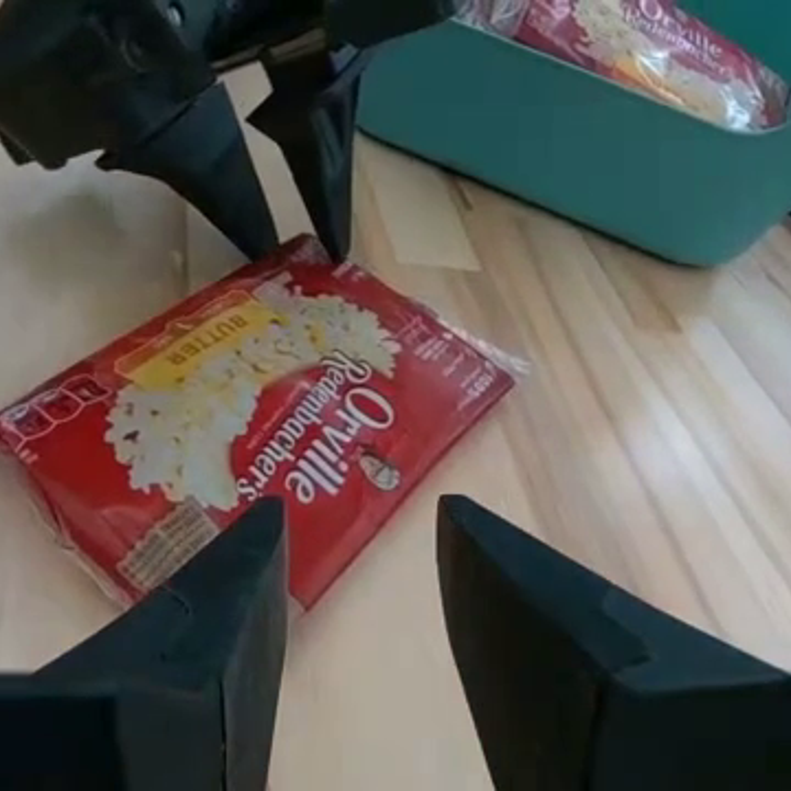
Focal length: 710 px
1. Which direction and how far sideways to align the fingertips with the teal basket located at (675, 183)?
0.163m to the right
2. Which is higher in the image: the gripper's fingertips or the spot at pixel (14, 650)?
the gripper's fingertips
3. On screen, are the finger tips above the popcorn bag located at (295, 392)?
no
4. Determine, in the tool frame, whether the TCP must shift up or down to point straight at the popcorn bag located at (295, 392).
down
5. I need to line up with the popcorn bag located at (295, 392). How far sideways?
0.013m to the left
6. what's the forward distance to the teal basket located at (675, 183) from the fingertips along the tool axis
0.250m
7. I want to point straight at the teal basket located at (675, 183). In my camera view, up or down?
up
